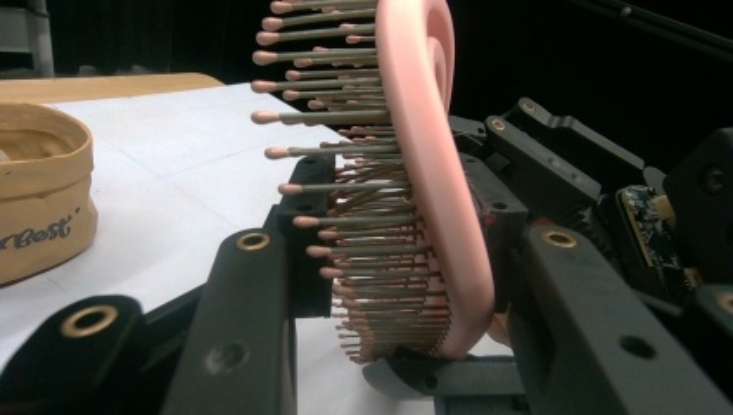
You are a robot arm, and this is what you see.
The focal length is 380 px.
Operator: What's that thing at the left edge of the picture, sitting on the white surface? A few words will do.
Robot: A tan fabric-like basket
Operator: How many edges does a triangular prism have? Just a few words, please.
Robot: Nine edges
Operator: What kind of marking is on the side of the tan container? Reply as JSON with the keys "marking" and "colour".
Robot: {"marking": "cursive-style lettering", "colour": "black"}
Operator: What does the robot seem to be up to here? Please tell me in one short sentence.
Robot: The gripper seems to be holding up a pink hairbrush, perhaps to move it somewhere.
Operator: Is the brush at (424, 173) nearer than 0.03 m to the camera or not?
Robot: No
